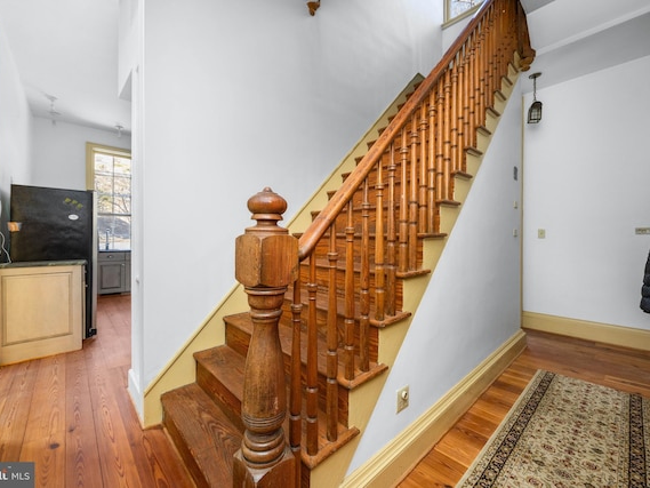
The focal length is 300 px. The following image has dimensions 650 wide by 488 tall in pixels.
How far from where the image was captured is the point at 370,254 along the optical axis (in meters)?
1.89

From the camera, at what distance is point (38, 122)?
4.86 m

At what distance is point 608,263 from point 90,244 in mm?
5300

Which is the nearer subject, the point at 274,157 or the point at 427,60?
the point at 274,157

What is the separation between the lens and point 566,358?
2.69 meters

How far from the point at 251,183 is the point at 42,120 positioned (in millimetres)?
5208

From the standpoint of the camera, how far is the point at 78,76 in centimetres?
369

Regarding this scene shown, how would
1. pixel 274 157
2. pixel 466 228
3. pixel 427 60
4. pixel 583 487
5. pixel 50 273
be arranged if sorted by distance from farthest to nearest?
pixel 427 60, pixel 50 273, pixel 274 157, pixel 466 228, pixel 583 487

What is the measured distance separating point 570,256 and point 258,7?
12.3ft

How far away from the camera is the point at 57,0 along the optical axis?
253cm

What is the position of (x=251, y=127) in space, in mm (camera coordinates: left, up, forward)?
(516, 820, 2124)

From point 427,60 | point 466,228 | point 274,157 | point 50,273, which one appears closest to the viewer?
point 466,228

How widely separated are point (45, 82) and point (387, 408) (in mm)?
5422

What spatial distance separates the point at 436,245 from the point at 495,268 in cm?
101

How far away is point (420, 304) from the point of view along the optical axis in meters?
1.48

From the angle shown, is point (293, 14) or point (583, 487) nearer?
point (583, 487)

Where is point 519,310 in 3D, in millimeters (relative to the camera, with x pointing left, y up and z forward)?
(-1790, -611, 2818)

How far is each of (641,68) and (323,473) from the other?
4.21 meters

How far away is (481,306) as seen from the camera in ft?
6.85

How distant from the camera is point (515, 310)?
272cm

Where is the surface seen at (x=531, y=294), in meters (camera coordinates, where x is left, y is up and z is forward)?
(-2.37, -0.58, 3.50)

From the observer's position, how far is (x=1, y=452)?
1.45 metres

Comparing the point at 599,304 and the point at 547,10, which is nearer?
the point at 547,10
